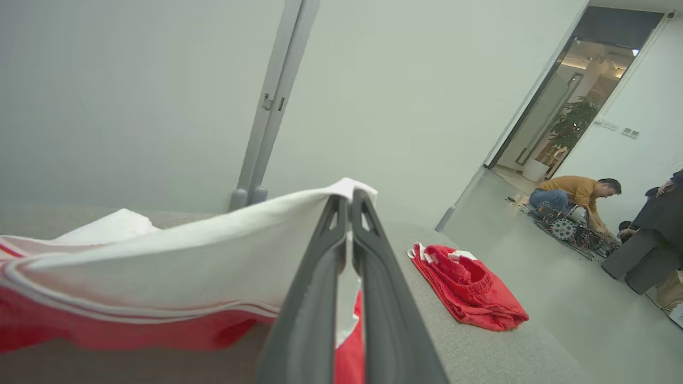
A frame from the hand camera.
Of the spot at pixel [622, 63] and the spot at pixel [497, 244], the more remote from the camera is the spot at pixel [622, 63].
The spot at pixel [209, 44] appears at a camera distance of 49 cm.
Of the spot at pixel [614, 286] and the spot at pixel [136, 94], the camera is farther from the spot at pixel [614, 286].
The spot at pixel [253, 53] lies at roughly 53 cm from the camera.
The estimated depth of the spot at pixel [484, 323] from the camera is 38 cm.
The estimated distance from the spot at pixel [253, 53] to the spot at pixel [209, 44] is 8 cm.
